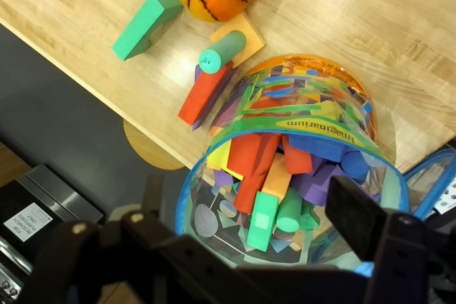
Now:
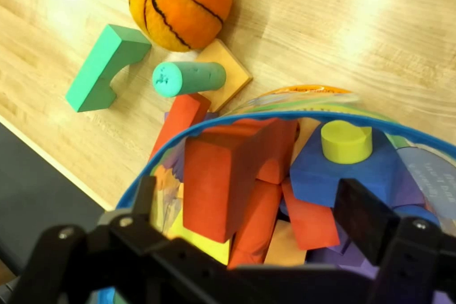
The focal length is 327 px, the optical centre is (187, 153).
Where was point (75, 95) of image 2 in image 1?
[121, 47]
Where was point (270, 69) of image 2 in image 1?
[280, 38]
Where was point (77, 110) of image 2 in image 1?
[123, 58]
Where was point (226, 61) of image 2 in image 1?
[247, 30]
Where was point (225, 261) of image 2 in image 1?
[241, 178]
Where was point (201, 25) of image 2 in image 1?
[232, 9]
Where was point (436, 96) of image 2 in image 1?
[392, 73]
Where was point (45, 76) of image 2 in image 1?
[82, 17]
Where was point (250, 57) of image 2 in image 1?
[265, 27]
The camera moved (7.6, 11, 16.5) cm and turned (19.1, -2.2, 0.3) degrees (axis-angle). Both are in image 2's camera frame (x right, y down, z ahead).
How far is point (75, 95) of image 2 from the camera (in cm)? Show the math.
Match in image 1: (121, 47)
Lens distortion: small
Without the rotation = (121, 47) rotated by (-19.1, 2.2, -0.3) degrees = (137, 160)
Shift in y = 160 - 95 = 65 px
Pixels from centre = 160 - 153 = 7 px
Depth = (focal length * move down - pixels from centre * move ahead) / shift = (327 * 11 - 7 * 16.5) / 65 = (3597 - 115.5) / 65 = 3481.5 / 65 = 53.6 cm
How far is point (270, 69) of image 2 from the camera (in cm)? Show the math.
Match in image 1: (280, 38)
Lens distortion: small
Without the rotation = (280, 38) rotated by (-19.1, 2.2, -0.3) degrees = (288, 150)
Shift in y = 150 - 69 = 81 px
Pixels from centre = 150 - 153 = -3 px
Depth = (focal length * move down - pixels from centre * move ahead) / shift = (327 * 11 - (-3) * 16.5) / 81 = (3597 - (-49.5)) / 81 = 3646.5 / 81 = 45.0 cm
